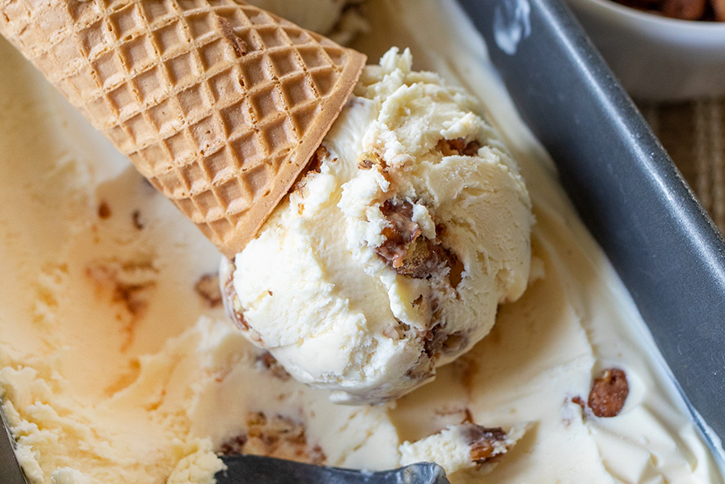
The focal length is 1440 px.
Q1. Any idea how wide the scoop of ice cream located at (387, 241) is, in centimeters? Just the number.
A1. 6.0

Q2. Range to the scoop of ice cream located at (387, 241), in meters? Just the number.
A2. 0.259

